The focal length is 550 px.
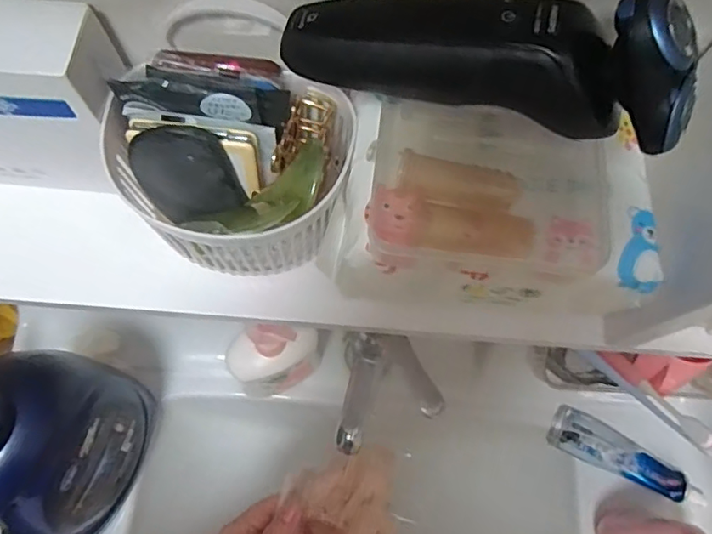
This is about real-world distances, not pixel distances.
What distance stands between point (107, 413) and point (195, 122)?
337 mm

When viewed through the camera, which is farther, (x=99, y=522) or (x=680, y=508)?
(x=680, y=508)

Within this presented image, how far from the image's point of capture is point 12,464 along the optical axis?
0.40 meters

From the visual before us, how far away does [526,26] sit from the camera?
191 mm

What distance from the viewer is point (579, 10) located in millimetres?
198

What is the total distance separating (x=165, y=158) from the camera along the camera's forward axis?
0.26 metres

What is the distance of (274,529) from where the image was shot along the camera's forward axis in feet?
1.52

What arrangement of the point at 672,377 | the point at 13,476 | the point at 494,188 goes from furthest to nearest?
the point at 672,377 > the point at 13,476 > the point at 494,188

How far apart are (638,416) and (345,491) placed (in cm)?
35.9

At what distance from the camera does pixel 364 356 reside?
0.55 metres

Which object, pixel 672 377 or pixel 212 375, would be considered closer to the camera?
pixel 672 377

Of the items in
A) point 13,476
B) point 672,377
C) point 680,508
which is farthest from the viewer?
point 680,508

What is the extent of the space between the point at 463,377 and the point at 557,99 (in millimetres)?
518

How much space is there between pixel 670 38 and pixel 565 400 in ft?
1.83

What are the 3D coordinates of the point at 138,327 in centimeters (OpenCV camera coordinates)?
(-26.5, 7.3, 66.9)

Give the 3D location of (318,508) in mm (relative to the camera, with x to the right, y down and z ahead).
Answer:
(-37, 229, 541)

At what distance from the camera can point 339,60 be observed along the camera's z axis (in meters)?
0.22

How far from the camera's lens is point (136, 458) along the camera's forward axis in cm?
58.5

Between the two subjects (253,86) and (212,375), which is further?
(212,375)

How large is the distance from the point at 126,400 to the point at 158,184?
32.2cm

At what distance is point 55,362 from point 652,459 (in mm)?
615

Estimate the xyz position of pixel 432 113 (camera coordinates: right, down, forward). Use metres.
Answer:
(0.037, -0.074, 0.263)

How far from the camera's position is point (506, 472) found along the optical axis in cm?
68.7
